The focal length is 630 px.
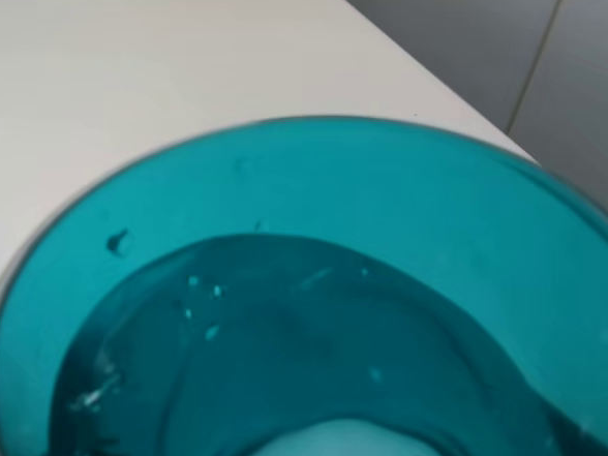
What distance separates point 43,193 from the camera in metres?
0.326

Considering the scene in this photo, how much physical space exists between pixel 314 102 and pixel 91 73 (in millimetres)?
145

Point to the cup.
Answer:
[312, 297]

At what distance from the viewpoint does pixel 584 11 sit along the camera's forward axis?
0.469m

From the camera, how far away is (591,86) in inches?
19.06

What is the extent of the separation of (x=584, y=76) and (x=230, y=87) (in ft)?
0.893

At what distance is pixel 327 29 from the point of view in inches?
19.35

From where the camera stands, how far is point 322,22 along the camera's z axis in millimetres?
499

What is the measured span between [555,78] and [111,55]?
0.339m

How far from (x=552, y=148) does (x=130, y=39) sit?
34.6cm

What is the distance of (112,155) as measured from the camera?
0.355 metres

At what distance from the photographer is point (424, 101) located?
0.436 meters

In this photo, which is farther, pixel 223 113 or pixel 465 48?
pixel 465 48

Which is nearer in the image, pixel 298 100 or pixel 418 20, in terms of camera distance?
pixel 298 100

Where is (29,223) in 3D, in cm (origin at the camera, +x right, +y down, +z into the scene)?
(-13.4, -0.2, 31.0)

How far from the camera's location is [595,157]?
1.651 ft

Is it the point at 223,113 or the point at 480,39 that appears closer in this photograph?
the point at 223,113

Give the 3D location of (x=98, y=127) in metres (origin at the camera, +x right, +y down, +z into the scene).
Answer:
(-0.120, -0.058, 0.370)
